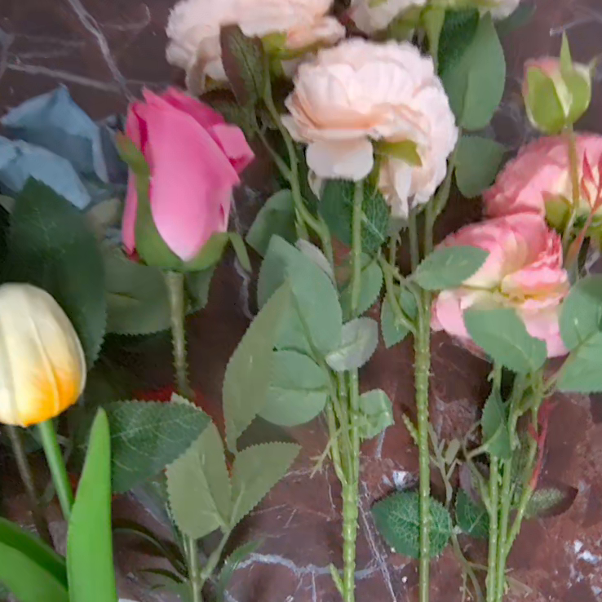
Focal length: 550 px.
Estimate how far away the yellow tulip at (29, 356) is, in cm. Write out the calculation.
True span: about 4.3 cm
Edge pixels: (21, 284), (37, 423)
Span in the image = sqrt((37 - 21)^2 + (423 - 284)^2) = 140 px
Distance from the camera = focal length * true span / span in the image = 550 * 4.3 / 140 = 16.9 cm
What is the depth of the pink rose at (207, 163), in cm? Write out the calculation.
True span: about 3.6 cm
Edge pixels: (150, 181), (250, 150)
Span in the image = sqrt((250 - 150)^2 + (181 - 150)^2) = 105 px
Distance from the camera = focal length * true span / span in the image = 550 * 3.6 / 105 = 18.9 cm
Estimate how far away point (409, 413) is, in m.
0.285
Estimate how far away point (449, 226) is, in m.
0.296
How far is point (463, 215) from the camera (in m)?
0.295
